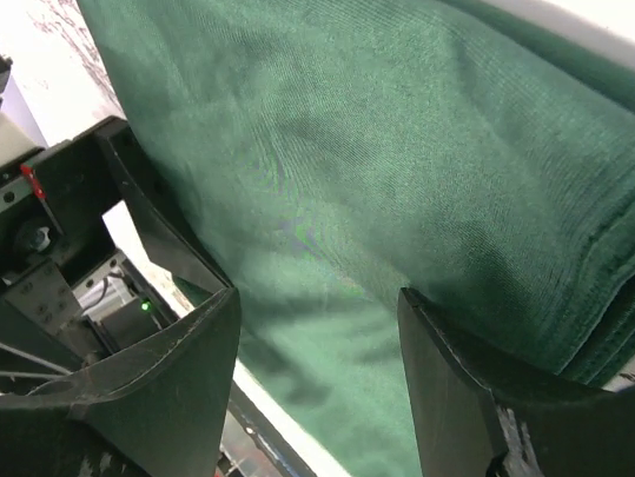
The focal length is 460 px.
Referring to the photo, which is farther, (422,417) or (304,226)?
(304,226)

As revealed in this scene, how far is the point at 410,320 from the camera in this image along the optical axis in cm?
12.9

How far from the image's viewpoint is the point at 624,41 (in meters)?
0.069

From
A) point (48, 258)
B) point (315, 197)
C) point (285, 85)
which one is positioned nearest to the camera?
point (285, 85)

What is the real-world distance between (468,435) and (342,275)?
0.331 ft

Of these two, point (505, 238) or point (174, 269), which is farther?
point (174, 269)

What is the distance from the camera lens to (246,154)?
180 millimetres

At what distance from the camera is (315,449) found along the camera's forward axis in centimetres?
36.4

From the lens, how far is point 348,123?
0.124 metres

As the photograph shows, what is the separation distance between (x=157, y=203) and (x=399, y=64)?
187 millimetres

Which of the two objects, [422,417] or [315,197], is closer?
[422,417]

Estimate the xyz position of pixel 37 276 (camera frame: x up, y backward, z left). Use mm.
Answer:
(-20, -255, 152)

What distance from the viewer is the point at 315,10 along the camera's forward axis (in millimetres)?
112

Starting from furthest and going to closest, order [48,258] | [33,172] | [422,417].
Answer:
[48,258] → [33,172] → [422,417]

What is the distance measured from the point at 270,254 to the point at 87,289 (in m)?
0.156

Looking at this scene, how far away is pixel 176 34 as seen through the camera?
0.173 metres

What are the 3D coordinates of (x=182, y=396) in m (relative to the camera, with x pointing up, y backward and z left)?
(-0.032, -0.095, 0.027)

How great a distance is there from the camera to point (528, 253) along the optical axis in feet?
0.322

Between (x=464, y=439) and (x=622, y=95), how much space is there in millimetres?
62

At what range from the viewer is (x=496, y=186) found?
0.097 m

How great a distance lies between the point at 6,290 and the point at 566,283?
26.2 centimetres

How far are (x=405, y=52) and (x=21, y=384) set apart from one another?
0.835 ft

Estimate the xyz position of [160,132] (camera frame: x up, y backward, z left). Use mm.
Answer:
(52, -231, 77)
